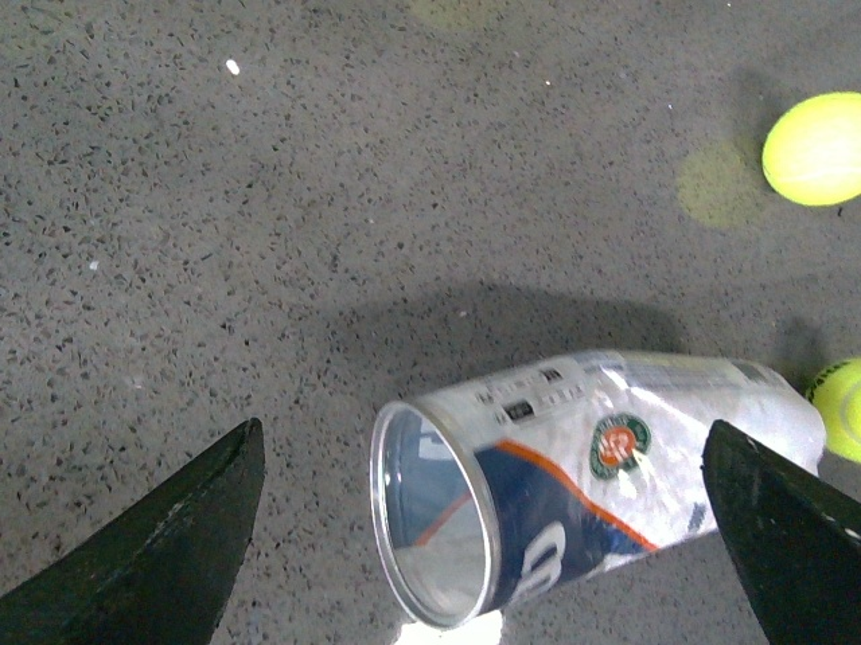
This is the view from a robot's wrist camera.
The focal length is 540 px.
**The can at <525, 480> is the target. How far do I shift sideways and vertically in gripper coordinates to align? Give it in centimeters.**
right: 2.1 centimeters, down: 5.4 centimeters

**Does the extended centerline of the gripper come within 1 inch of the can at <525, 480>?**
nope

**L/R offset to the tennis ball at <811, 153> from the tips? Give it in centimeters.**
right: 22.0 centimeters

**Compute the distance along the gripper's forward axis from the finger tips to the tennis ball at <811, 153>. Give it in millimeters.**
around 250 millimeters

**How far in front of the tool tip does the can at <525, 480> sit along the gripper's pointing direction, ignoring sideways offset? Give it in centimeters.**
around 4.4 centimeters

